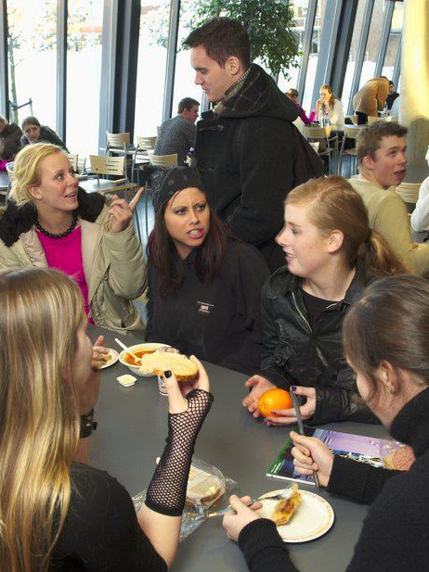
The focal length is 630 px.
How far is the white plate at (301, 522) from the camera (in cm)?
134.0
